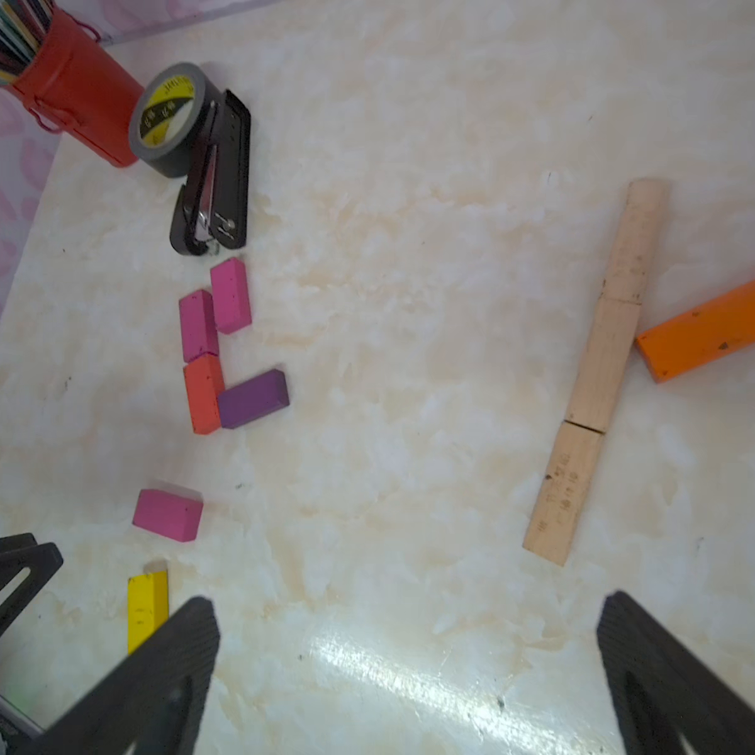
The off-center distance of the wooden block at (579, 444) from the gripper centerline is 10.5 centimeters right.
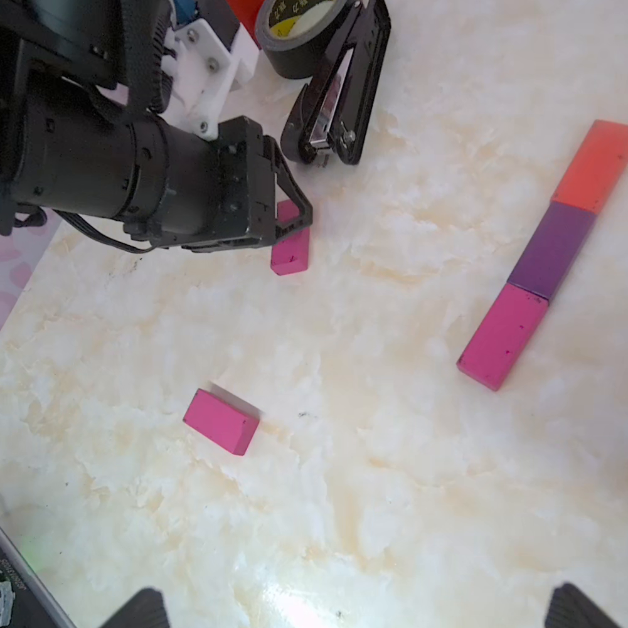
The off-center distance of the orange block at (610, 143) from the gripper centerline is 16.8 centimeters right.
